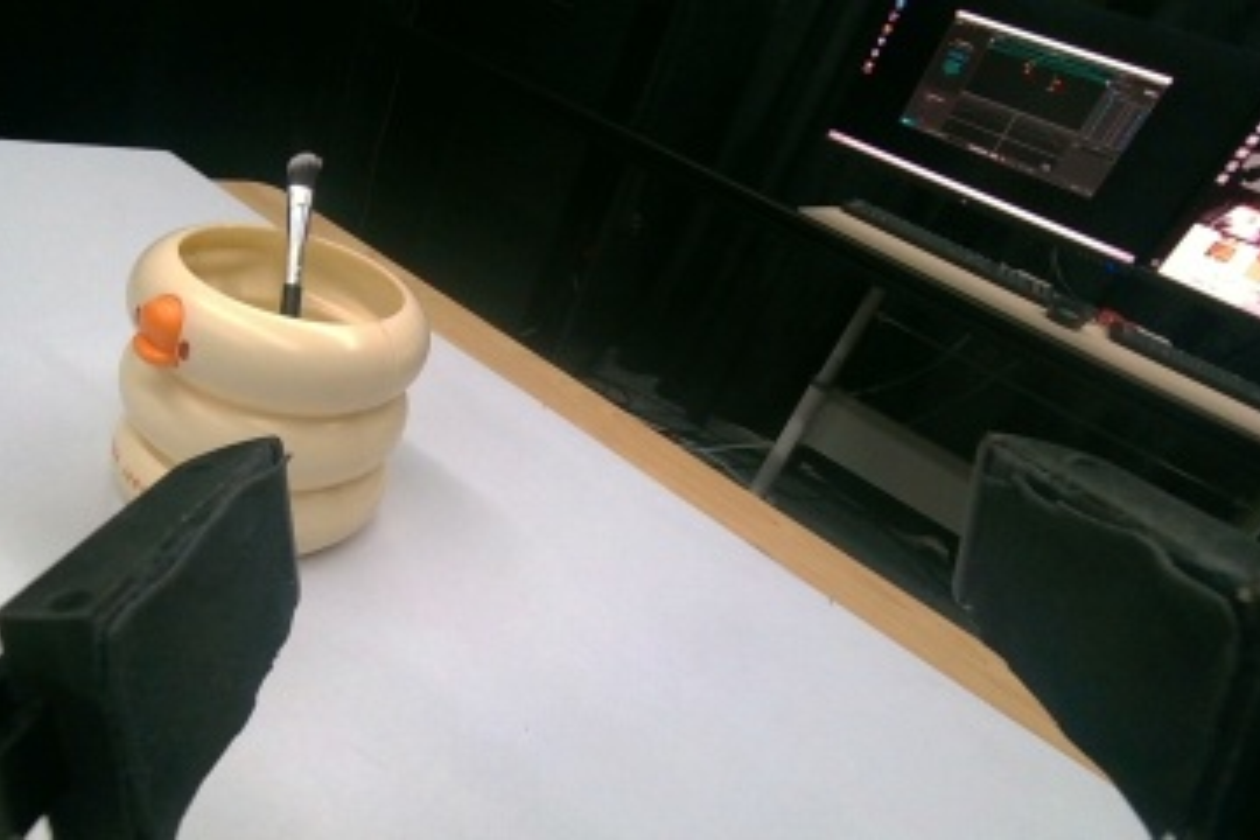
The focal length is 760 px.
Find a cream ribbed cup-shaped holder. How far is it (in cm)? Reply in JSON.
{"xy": [236, 372], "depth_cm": 23.7}
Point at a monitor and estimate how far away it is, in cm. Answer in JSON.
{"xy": [1051, 110], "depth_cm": 142.1}
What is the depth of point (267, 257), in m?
0.302
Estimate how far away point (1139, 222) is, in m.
1.370
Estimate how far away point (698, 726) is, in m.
0.297
